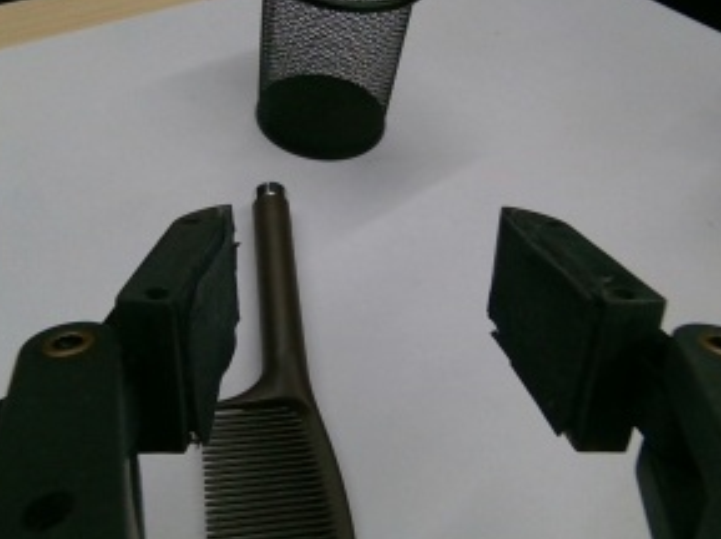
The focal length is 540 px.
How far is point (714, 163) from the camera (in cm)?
37.7
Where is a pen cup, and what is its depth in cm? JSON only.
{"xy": [338, 51], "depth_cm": 27.4}
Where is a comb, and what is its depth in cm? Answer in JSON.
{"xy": [283, 447], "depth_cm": 20.5}
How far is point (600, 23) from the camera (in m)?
0.497
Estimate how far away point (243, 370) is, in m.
0.233
